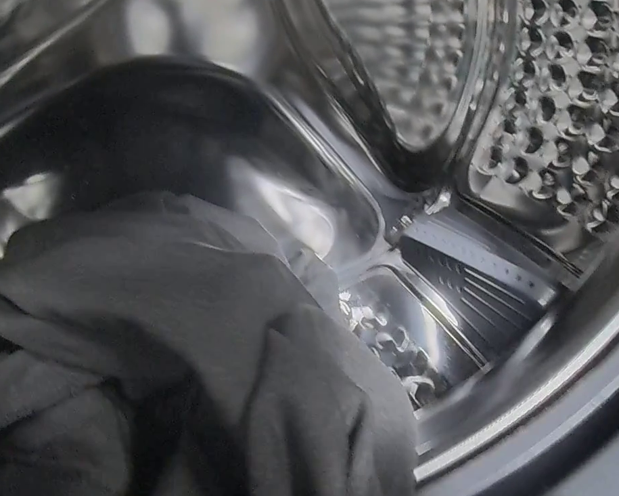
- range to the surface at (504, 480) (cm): 9
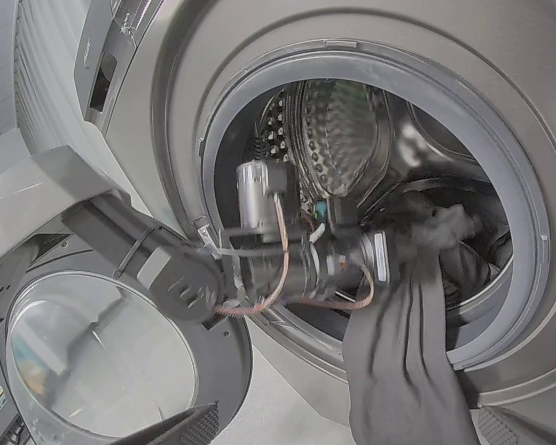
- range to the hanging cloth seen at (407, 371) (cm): 24
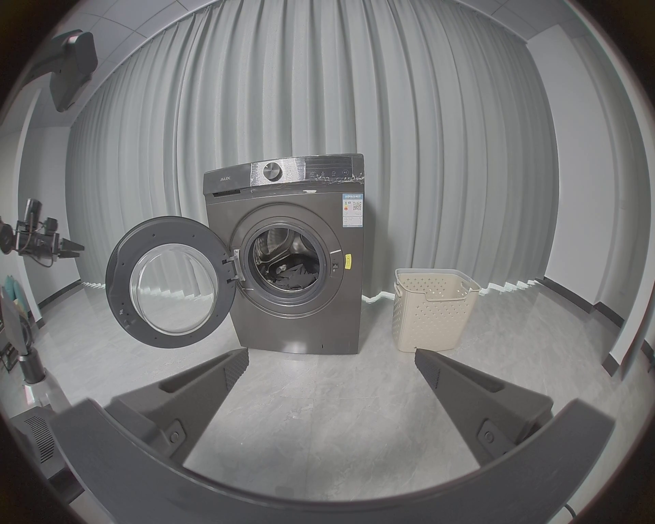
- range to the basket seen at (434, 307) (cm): 66
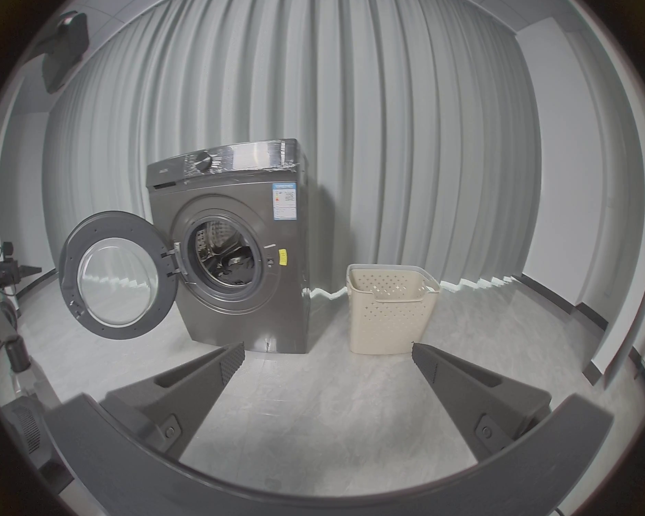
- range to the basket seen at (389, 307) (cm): 64
